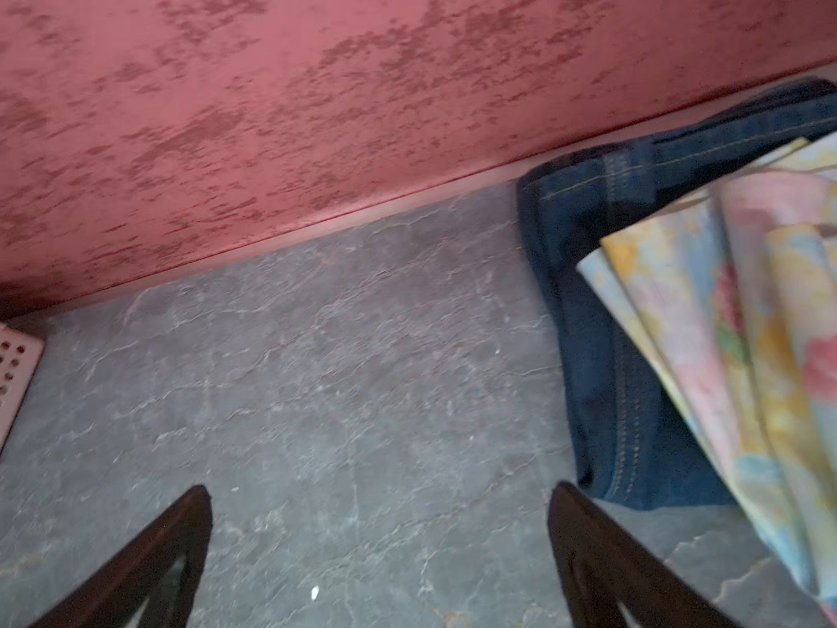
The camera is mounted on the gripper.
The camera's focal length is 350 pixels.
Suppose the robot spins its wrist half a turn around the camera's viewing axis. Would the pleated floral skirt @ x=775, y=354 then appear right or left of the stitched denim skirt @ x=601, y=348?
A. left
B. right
A
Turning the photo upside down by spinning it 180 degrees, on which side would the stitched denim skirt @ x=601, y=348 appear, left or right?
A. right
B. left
B
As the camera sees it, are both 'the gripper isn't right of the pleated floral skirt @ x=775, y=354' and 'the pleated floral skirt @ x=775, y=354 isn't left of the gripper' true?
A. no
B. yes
B
